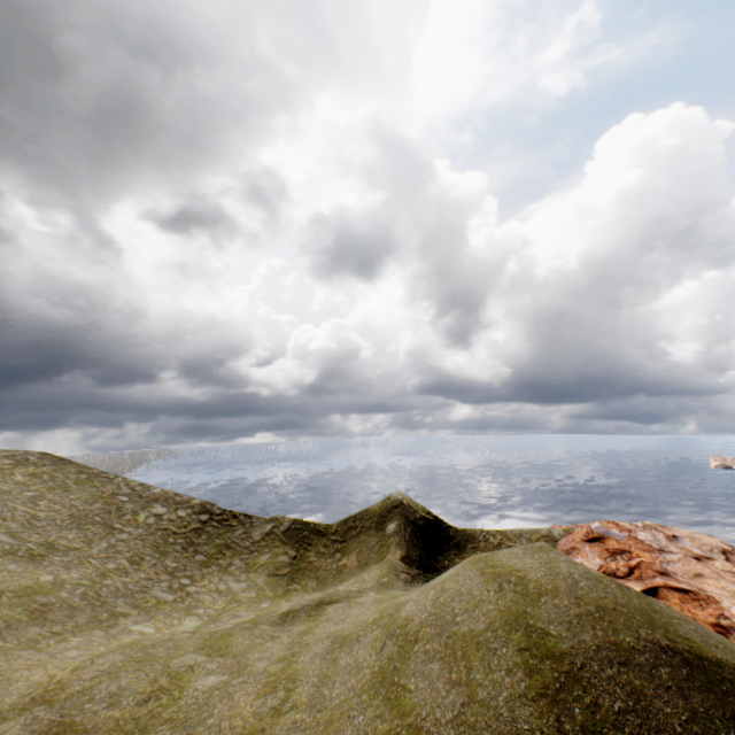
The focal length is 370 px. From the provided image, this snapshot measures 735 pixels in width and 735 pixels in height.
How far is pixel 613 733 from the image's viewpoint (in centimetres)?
611

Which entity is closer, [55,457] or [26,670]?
[26,670]

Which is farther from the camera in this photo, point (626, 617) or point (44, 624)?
point (44, 624)

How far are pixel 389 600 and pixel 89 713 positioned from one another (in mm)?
9595

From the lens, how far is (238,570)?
25531 millimetres

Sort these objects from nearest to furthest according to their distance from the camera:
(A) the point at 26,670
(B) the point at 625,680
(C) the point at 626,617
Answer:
(B) the point at 625,680 < (C) the point at 626,617 < (A) the point at 26,670

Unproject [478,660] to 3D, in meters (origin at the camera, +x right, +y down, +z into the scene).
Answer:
(2.31, 6.11, 7.65)

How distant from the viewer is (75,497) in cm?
2670

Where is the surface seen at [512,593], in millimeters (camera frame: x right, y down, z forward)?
(3576, 5555, 9047)

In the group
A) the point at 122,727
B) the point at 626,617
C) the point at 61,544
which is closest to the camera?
the point at 626,617

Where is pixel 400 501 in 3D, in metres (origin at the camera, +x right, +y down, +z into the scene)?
(2.66, 10.85, 29.81)

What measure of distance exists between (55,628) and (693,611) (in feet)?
84.5

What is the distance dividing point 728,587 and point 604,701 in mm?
19992

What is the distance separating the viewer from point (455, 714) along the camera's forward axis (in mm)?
6871

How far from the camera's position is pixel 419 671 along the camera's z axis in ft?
26.2

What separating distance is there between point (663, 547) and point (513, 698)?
945 inches

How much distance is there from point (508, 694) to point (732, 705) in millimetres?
3832

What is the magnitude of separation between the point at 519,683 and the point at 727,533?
4013 inches

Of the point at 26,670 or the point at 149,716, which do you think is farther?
the point at 26,670

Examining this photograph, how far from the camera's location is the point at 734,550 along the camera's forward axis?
36.2m

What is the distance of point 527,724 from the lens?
6410 mm

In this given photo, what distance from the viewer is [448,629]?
8.70 meters

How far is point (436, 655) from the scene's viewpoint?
8.17 metres
